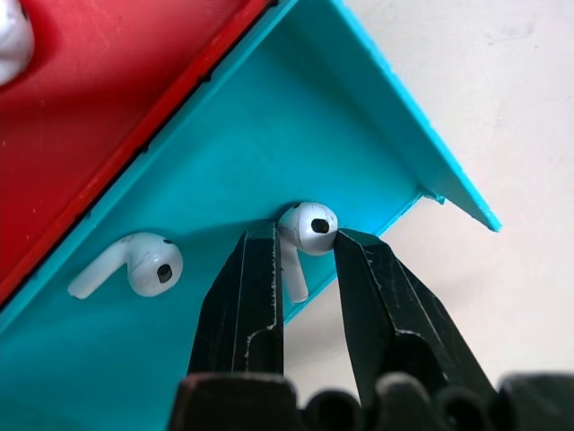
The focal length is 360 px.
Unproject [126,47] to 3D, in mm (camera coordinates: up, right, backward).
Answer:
(35, -32, -72)

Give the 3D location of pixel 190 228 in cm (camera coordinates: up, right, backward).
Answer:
(-0.4, -2.6, -9.9)

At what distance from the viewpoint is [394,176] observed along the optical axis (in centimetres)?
10.8

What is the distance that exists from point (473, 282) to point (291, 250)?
0.264 ft

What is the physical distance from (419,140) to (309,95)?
0.030 m

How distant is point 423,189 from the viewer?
10.9 centimetres

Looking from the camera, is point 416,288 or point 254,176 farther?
point 254,176

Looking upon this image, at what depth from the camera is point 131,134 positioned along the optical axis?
0.246ft

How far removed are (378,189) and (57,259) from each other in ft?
0.284

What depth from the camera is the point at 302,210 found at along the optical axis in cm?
9.7

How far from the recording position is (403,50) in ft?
0.293

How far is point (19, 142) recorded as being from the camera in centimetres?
7.5

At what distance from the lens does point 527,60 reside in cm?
10.1

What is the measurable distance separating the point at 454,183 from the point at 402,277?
0.083ft

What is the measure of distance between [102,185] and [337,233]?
2.31 inches

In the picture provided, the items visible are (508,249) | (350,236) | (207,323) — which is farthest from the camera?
(508,249)

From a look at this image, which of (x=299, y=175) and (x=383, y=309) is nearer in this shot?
(x=383, y=309)

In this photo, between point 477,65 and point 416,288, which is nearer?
point 416,288

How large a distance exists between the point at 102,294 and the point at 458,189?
97 mm

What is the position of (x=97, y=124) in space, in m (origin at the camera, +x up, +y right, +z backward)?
(0.020, -0.040, -0.076)

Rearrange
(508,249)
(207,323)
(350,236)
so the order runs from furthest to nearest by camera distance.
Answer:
(508,249), (350,236), (207,323)

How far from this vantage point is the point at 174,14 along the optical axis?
70 mm

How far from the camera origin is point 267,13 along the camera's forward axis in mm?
62
